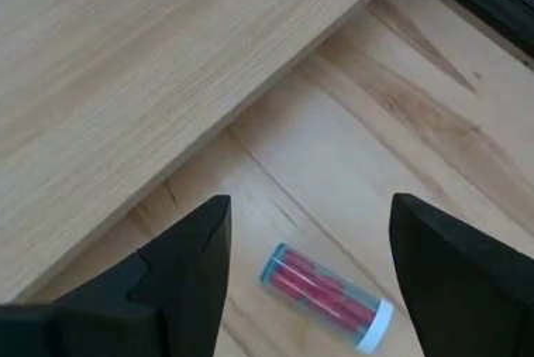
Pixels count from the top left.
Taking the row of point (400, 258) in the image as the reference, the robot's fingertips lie above it.
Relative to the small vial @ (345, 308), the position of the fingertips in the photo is higher.
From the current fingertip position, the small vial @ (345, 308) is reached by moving 3 cm right, 10 cm down and 8 cm forward.
